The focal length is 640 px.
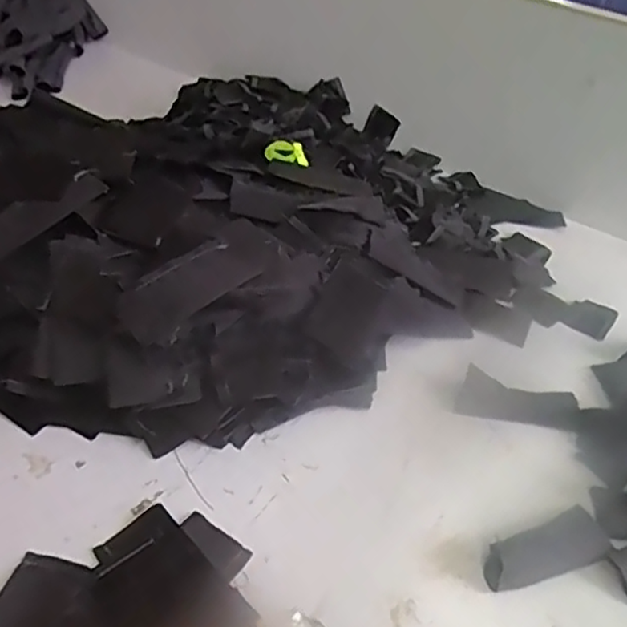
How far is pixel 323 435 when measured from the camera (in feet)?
1.74

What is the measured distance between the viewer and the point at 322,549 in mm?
458

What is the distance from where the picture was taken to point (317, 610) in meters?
0.42

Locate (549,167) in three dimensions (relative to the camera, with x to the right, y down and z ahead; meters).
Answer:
(0.320, -0.198, 0.866)

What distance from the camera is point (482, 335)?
0.64 m

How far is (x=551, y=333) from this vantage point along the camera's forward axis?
25.96 inches

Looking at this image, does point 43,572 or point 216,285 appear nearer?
point 43,572

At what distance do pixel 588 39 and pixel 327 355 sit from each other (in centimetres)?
54.1

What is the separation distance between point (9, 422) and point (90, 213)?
182mm

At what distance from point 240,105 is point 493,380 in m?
0.51

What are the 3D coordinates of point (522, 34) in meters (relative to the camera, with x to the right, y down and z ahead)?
(0.270, -0.360, 0.827)

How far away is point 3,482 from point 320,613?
0.826 ft

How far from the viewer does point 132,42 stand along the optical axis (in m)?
1.21

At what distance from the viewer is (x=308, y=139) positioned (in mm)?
783

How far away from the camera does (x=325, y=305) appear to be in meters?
0.57

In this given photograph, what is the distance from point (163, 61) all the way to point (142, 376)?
2.993 ft

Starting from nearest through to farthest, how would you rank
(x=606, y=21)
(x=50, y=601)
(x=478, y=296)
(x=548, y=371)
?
(x=50, y=601) → (x=548, y=371) → (x=478, y=296) → (x=606, y=21)

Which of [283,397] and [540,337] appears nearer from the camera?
[283,397]

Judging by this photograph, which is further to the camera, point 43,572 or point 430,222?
point 430,222

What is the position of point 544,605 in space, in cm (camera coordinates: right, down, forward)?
(15.9, 20.1, 44.1)

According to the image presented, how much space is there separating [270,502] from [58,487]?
0.16m

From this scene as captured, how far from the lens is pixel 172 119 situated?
2.866 ft

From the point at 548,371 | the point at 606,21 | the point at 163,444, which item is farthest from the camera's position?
the point at 606,21
